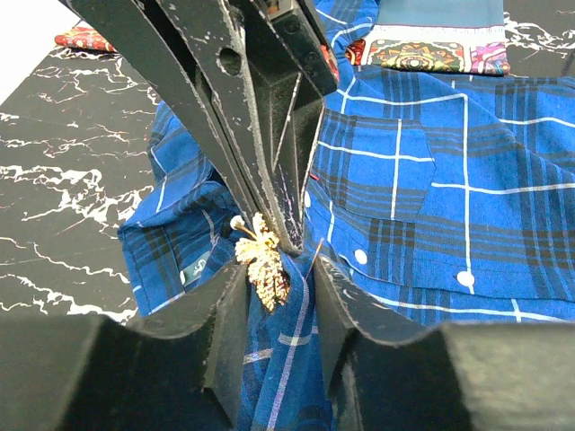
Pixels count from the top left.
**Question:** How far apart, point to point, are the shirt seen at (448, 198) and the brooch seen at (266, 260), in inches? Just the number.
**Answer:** 9.5

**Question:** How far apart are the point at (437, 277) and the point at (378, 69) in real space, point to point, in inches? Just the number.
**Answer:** 9.8

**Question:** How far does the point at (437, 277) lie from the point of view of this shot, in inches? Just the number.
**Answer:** 11.1

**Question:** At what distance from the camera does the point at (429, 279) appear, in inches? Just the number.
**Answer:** 11.1

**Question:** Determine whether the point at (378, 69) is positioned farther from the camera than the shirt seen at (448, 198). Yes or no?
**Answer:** Yes.

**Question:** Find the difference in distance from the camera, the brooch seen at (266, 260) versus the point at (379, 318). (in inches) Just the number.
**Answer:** 2.1

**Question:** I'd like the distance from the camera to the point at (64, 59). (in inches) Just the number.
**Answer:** 19.7

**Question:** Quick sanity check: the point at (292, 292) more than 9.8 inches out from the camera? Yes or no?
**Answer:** No.

